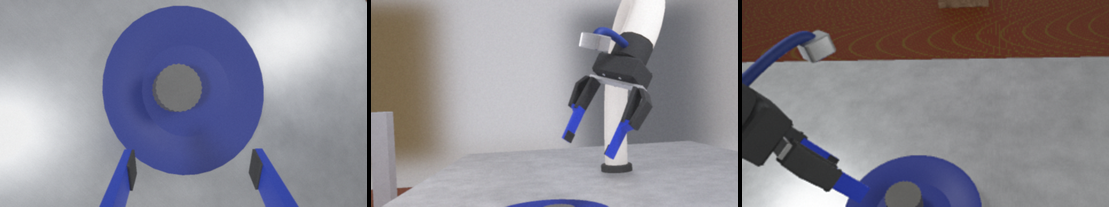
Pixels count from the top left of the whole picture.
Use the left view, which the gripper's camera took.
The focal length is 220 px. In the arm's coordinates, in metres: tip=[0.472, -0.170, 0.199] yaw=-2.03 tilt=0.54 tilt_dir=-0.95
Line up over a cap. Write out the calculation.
Cap: pixel (177, 88)
Going straight down, the gripper lands at: (163, 141)
Error right in the picture ≈ 0.012 m
Error up in the picture ≈ 0.064 m
Picture right, in the arm's axes = (cos(yaw), sin(yaw)) = (cos(-2.03), sin(-2.03)) = (-0.443, -0.896)
Picture up, in the arm's axes = (-sin(yaw), cos(yaw)) = (0.896, -0.443)
Move = error right × picture right + error up × picture up = 0.012 × (-0.443, -0.896) + 0.064 × (0.896, -0.443) = (0.052, -0.039) m
New position = tip + move = (0.472, -0.170) + (0.052, -0.039) = (0.524, -0.209) m
Distance to move = √(0.052² + (-0.039)²) = 0.065 m
Lined up already (within 0.02 m)? 0.065 ≥ 0.02, so no
